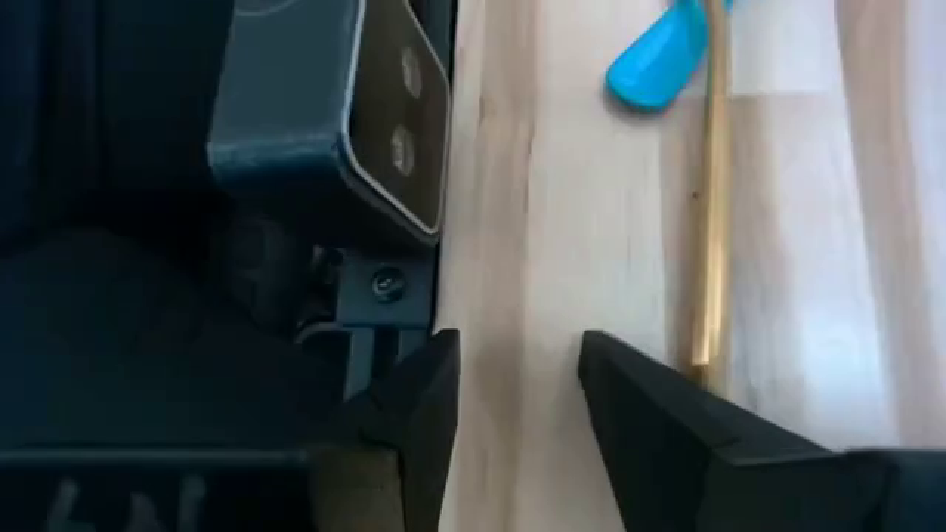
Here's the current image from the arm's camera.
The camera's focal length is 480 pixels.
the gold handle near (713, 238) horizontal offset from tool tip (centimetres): 3.6 to the right
